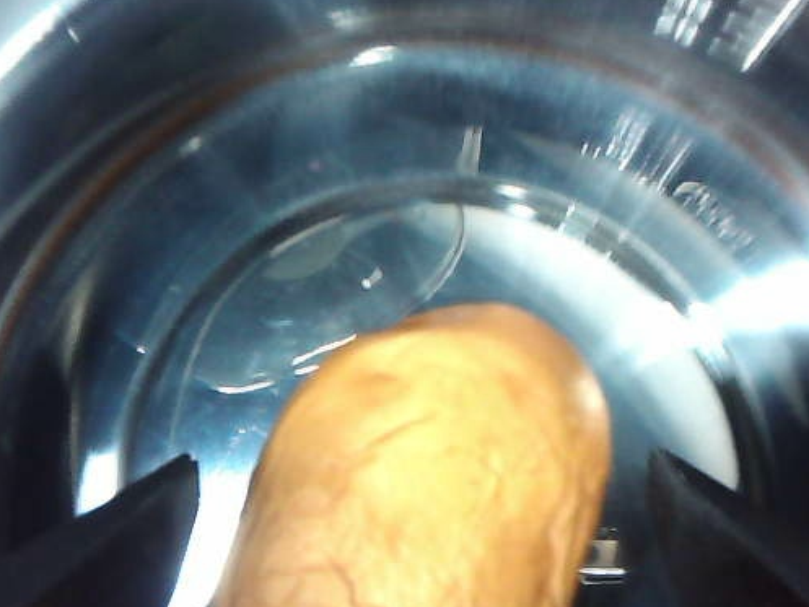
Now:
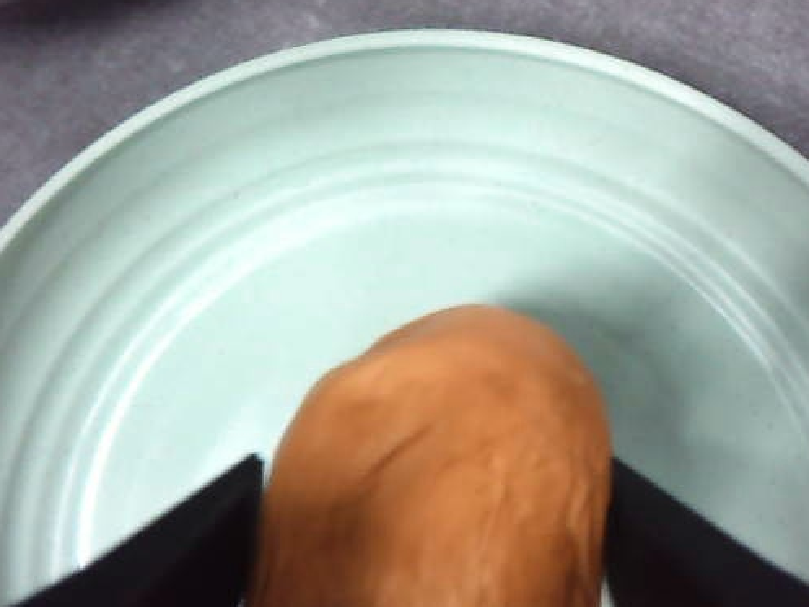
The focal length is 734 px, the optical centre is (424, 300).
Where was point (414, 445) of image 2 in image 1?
moved
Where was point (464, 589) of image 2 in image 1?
moved
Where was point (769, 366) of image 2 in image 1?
out of view
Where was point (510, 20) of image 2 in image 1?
out of view
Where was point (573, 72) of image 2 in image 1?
out of view
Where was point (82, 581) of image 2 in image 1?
on the gripper
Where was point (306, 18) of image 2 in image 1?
out of view
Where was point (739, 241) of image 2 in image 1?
out of view
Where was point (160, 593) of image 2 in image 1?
on the gripper
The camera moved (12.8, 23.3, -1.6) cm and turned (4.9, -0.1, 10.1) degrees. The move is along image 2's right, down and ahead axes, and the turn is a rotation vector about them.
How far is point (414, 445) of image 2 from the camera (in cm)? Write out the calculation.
Same point in image 1: it moved, so can't triangulate
Depth: about 8.9 cm
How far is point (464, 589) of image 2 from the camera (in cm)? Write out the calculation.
Same point in image 1: it moved, so can't triangulate
Depth: about 8.2 cm
